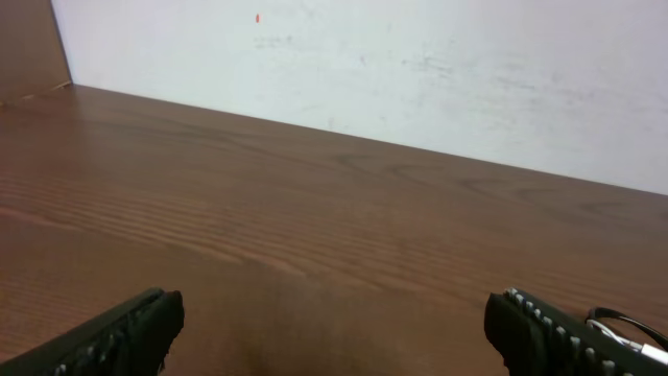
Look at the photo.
The distance from the camera to the spot at (533, 356) is 0.080 m.
As the crow flies, the spot at (240, 215) to the spot at (45, 93) is 0.469 m.
The additional distance from the camera to the spot at (45, 93), beyond the spot at (80, 159), is 0.143 m.
The estimated distance from the spot at (32, 335) to the spot at (533, 356) is 0.312 m.
